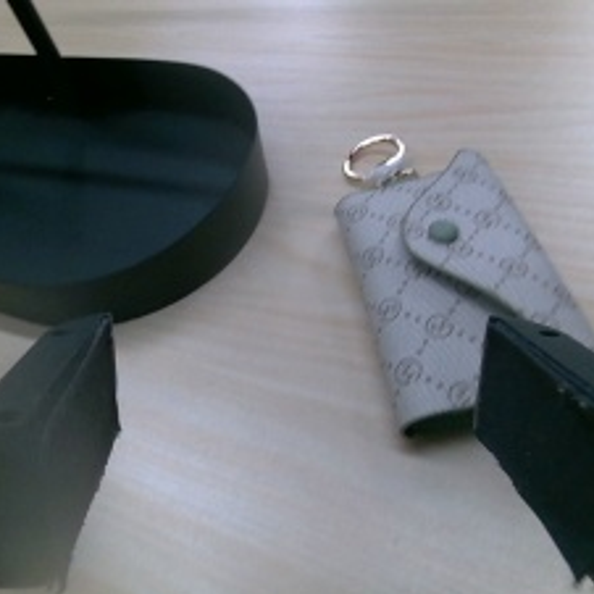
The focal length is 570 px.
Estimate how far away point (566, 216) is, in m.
0.228
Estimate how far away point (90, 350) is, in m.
0.090
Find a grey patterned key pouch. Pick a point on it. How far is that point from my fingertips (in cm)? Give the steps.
Where the fingertips would meet: pixel (291, 348), depth: about 11.2 cm
Grey patterned key pouch: pixel (450, 261), depth: about 19.1 cm
Ahead = object depth - fingertip depth = 19.1 - 11.2 = 7.9 cm
Right of the fingertips: about 5.9 cm
Down from the fingertips: about -2.4 cm
Straight-line distance = sqrt(ahead^2 + right^2 + down^2) = sqrt(7.9^2 + 5.9^2 + (-2.4)^2) = 10.1 cm
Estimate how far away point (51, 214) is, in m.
0.293
